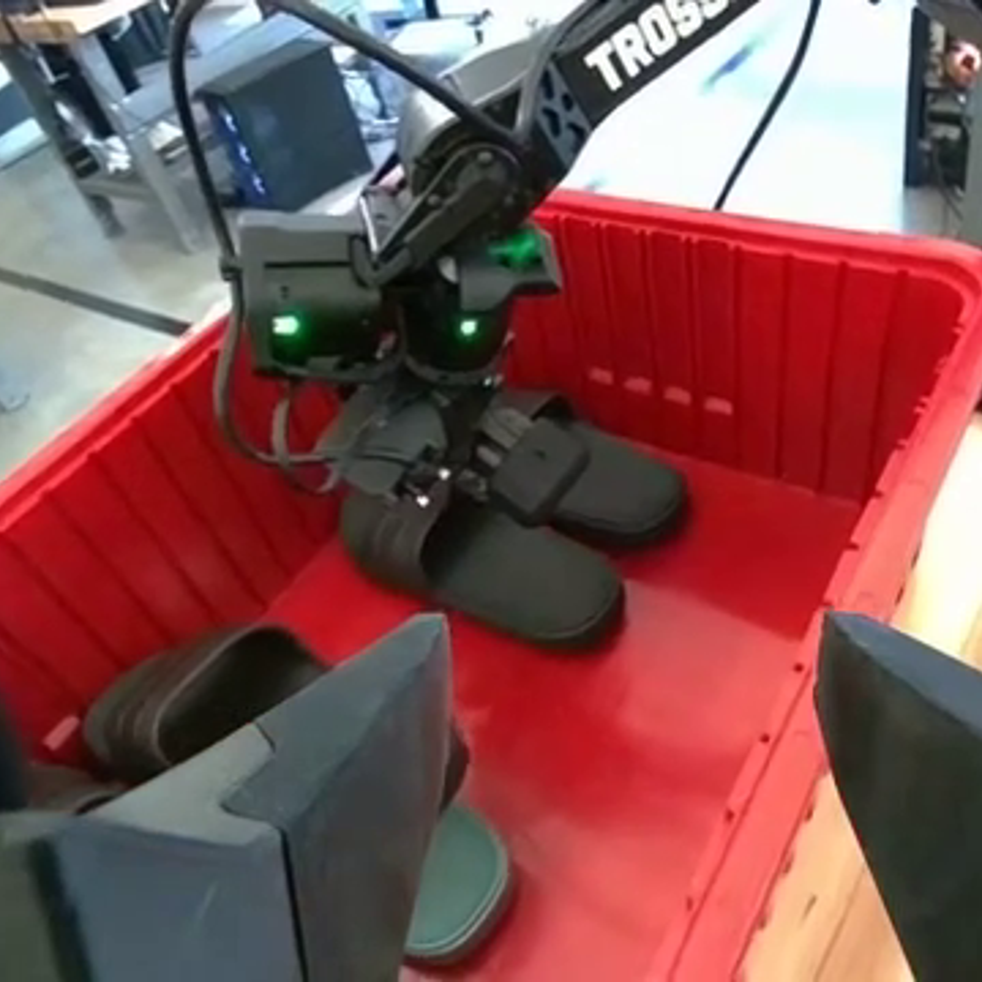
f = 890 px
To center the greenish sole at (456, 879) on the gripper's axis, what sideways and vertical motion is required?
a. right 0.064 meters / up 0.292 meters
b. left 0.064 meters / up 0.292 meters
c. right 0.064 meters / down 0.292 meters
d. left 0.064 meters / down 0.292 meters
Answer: d.
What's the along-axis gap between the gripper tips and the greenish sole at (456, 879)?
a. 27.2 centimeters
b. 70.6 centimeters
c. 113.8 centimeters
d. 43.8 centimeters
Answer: a.
